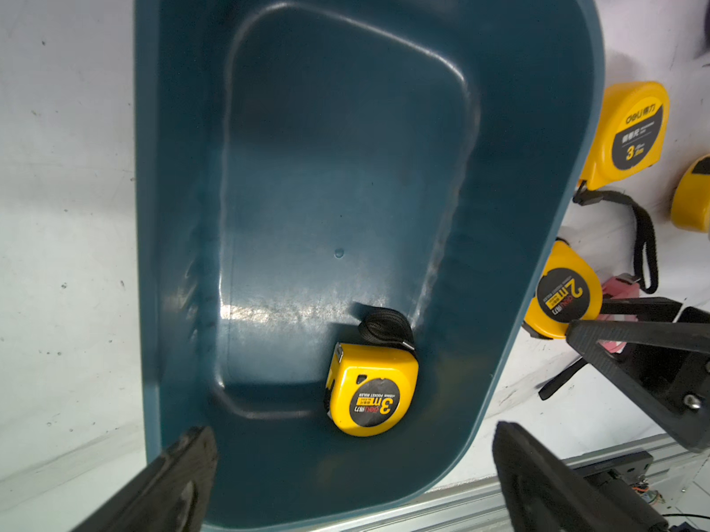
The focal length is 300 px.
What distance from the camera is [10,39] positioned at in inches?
4.12

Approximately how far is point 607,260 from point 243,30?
31.4 cm

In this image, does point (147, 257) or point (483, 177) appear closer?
point (147, 257)

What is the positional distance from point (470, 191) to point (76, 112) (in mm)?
196

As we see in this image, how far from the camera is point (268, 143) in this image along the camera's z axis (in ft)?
0.474

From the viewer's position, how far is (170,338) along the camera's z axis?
0.376 feet

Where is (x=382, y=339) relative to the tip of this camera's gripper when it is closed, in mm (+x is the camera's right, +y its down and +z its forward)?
(21, -7, 96)

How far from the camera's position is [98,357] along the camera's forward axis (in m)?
0.153

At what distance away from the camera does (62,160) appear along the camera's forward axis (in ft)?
0.397

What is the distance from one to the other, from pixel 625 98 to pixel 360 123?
15.8cm

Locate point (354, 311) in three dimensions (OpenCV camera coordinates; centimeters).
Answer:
(0.0, 2.8, 19.5)

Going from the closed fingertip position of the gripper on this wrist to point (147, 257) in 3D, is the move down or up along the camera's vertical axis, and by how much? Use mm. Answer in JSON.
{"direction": "up", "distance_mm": 53}

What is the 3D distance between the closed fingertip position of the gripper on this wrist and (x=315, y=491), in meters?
0.106

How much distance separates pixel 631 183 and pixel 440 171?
17.6 centimetres

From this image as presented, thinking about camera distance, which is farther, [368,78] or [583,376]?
[583,376]

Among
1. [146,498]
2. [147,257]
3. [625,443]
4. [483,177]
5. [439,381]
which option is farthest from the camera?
[625,443]

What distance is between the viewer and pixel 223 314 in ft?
0.548

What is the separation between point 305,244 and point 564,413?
1.152 feet

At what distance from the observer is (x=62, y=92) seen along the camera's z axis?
4.49 inches

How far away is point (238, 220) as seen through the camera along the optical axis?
0.152 metres

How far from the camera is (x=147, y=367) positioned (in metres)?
0.104

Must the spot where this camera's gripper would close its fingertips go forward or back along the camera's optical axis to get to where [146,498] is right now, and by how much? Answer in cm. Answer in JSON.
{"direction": "back", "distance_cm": 3.0}

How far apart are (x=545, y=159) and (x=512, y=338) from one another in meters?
0.085

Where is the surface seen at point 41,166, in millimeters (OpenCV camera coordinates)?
(-131, -39, 119)

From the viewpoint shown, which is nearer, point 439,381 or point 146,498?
point 146,498

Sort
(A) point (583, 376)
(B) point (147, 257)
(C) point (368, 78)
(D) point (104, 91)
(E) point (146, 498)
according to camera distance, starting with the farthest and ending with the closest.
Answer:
(A) point (583, 376) > (C) point (368, 78) > (D) point (104, 91) > (B) point (147, 257) > (E) point (146, 498)

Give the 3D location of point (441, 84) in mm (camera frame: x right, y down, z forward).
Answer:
(46, -92, 162)
